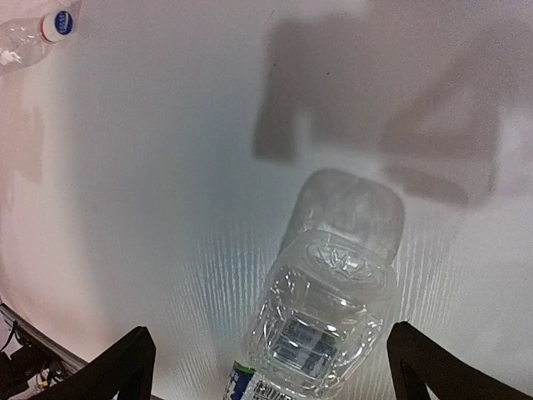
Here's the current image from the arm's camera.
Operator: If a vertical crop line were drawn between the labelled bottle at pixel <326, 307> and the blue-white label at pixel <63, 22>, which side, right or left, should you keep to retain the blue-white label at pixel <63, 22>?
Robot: Left
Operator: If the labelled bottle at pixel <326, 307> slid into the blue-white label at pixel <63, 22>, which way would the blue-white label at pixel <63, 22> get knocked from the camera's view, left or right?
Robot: Left
